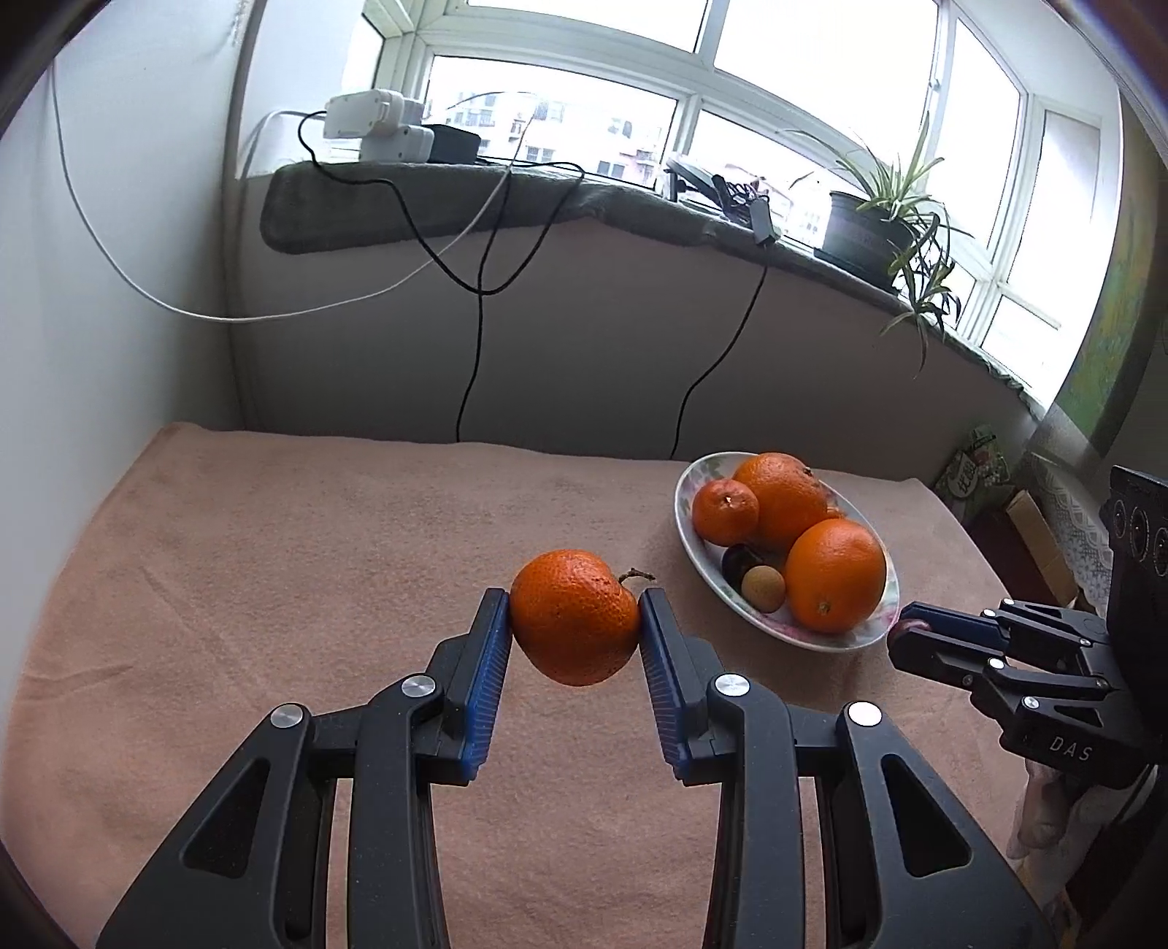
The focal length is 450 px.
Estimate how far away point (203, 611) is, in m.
0.17
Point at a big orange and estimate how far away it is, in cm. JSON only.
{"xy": [574, 620], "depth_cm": 10.3}
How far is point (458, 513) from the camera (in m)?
0.27
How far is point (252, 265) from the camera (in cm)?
30.8
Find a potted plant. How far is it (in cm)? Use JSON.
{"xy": [894, 235], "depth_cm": 40.6}
